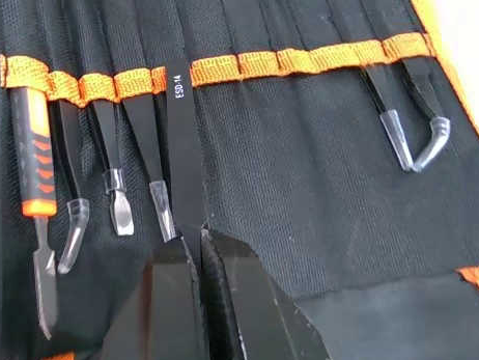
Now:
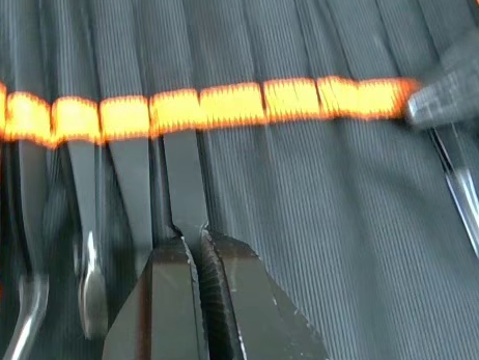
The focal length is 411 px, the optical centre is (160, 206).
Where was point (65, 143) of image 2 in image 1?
[91, 105]
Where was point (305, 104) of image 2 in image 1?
[269, 69]
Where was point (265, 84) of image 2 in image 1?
[239, 55]
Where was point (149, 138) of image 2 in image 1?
[154, 97]
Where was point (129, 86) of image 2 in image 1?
[135, 61]
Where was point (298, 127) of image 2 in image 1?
[264, 84]
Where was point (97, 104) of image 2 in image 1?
[112, 74]
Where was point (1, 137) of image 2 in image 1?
[48, 100]
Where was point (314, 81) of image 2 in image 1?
[275, 53]
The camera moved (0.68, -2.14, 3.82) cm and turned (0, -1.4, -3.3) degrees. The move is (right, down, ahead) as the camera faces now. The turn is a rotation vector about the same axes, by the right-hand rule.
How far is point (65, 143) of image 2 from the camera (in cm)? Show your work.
In image 1: (91, 105)
Lens distortion: small
With the camera's turn undone = (91, 105) rotated by (0, 1.4, 3.3) degrees = (107, 102)
Shift in x = 107 - 65 = 42 px
Pixels from centre = 107 - 160 = -53 px
Depth = (focal length * move right - pixels from centre * move ahead) / shift = (411 * 0.68 - (-53) * 3.82) / 42 = (279.48 - (-202.46)) / 42 = 481.94 / 42 = 11.5 cm
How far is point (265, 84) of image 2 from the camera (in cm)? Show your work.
In image 1: (239, 55)
Lens distortion: small
With the camera's turn undone = (239, 55) rotated by (0, 1.4, 3.3) degrees = (258, 59)
Shift in y = 59 - 84 = -25 px
Pixels from centre = 59 - 206 = -147 px
Depth = (focal length * move down - pixels from centre * move ahead) / shift = (411 * (-2.14) - (-147) * 3.82) / (-25) = (-879.54 - (-561.54)) / (-25) = -318 / (-25) = 12.7 cm
